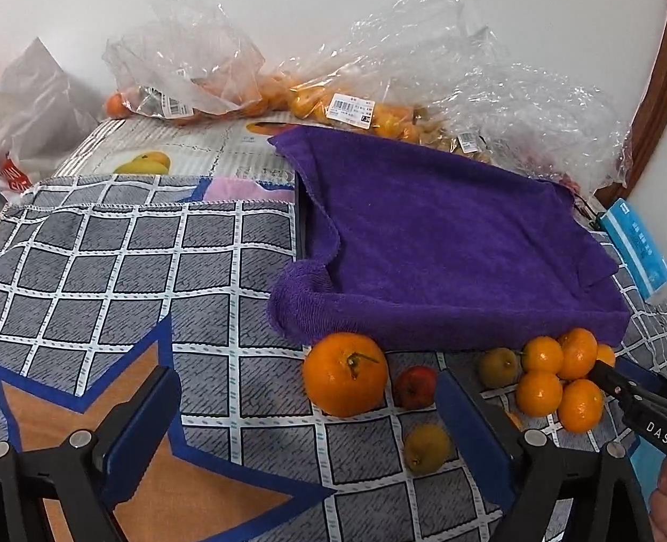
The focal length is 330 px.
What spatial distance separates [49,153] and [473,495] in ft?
1.937

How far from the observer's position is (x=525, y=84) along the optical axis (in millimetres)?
317

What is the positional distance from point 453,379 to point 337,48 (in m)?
0.404

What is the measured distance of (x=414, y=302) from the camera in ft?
0.700

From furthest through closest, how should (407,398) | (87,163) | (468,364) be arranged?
(87,163) → (468,364) → (407,398)

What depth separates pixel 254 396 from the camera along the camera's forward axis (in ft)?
0.501

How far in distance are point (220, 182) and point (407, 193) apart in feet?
0.568

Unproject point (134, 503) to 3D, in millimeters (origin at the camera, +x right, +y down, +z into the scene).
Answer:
(-88, 106, 100)

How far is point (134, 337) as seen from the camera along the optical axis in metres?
0.155

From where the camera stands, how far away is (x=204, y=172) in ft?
0.888

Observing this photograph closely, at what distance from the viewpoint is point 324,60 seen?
35.8 centimetres

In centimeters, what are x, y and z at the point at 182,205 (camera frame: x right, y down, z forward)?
(-11.7, -5.2, 23.2)

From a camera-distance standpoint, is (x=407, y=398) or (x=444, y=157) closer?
(x=407, y=398)

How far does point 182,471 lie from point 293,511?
5.4cm

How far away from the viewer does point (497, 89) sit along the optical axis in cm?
34.6

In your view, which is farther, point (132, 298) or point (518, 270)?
point (518, 270)

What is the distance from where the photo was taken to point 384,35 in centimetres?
33.0

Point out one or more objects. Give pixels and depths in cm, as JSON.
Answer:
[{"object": "purple towel", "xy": [448, 238], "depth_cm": 27.2}, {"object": "checked cloth", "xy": [101, 281], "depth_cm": 17.4}]
